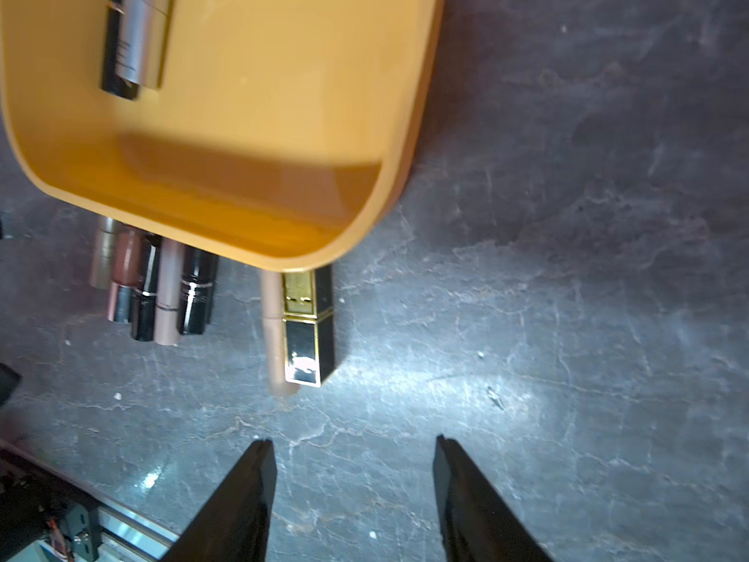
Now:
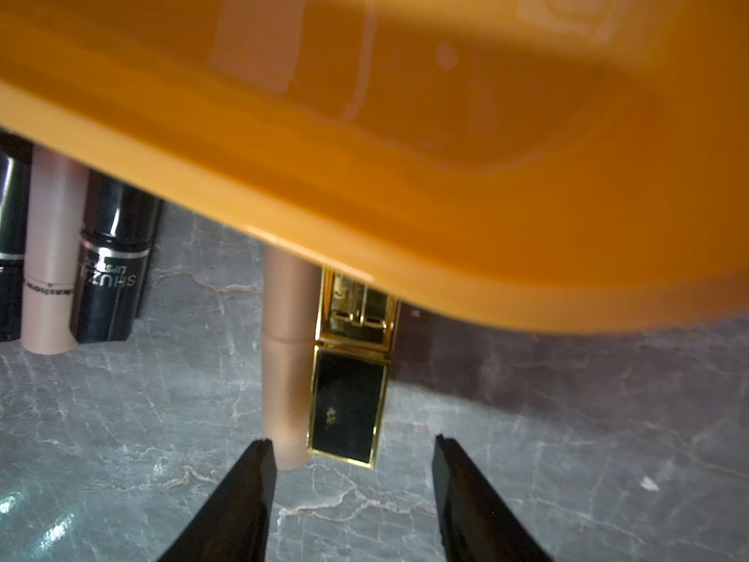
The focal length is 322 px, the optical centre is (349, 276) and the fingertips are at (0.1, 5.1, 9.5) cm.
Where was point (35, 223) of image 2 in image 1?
[162, 275]
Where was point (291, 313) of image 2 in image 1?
[273, 302]
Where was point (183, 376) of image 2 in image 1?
[232, 356]
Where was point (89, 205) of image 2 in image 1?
[185, 263]
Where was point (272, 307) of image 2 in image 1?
[265, 301]
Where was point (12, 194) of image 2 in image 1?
[153, 263]
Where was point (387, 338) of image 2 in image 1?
[313, 308]
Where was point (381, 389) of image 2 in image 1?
[316, 337]
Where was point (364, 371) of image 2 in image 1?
[306, 328]
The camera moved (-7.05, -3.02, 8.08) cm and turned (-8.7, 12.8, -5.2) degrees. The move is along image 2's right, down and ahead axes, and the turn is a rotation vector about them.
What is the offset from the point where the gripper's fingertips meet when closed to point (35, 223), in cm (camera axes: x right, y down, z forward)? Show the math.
Same point in image 1: (162, 275)
Lens distortion: small, but non-square pixels can throw off triangulation
Estimated depth ≈ 11.2 cm
Right of the camera ≈ -11.0 cm
Down from the camera ≈ -1.7 cm
Offset = (right, down, depth) − fingertips = (-11.0, -1.7, 11.2) − (0.1, 5.1, 9.5) = (-11.1, -6.8, 1.7) cm
If I closed now, would that point be between the fingertips? no
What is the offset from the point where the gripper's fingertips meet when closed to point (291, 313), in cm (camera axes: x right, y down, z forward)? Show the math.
Same point in image 1: (273, 302)
Lens distortion: small
With the camera's turn undone = (273, 302) rotated by (8.7, -12.8, 5.2) degrees = (191, 242)
Disparity in x = 191 − 291 = -100 px
Pixels from centre = 191 − 349 = -158 px
Depth = (focal length × move right − pixels from centre × move ahead) ÷ disparity = (322 × (-7.05) − (-158) × 8.08) ÷ (-100) = (-2270.1 − (-1276.64)) ÷ (-100) = -993.46 ÷ (-100) = 9.9 cm
Right of the camera = (x − centre x) × depth ÷ focal length = (291 − 349) × 9.9 ÷ 322 = -1.8 cm
Down from the camera = (y − centre y) × depth ÷ focal length = (313 − 276) × 9.9 ÷ 322 = 1.1 cm
Offset = (right, down, depth) − fingertips = (-1.8, 1.1, 9.9) − (0.1, 5.1, 9.5) = (-1.9, -4.0, 0.4) cm
If I closed now, would that point be between the fingertips? no
